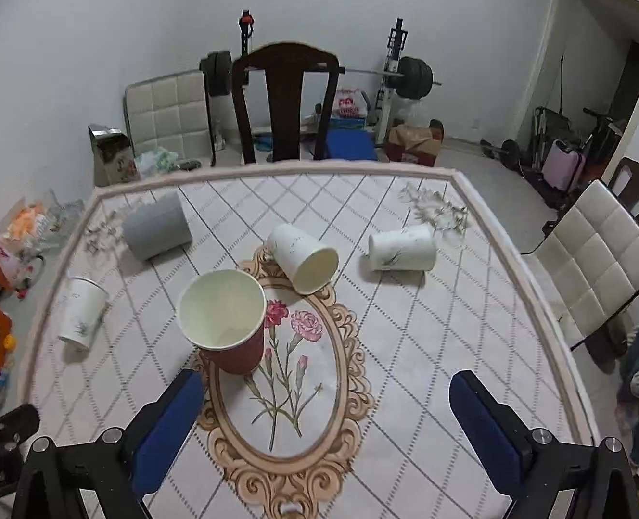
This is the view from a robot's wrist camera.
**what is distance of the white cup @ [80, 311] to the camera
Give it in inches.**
11.8 inches, roughly.

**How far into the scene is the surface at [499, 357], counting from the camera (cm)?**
It's roughly 34.8 centimeters from the lens.

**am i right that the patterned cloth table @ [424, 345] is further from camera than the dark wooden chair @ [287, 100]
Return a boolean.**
False

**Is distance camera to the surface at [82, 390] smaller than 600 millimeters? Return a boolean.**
True

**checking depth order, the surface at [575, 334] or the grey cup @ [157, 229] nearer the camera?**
The grey cup @ [157, 229] is closest.

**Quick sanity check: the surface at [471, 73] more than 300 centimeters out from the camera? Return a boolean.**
False

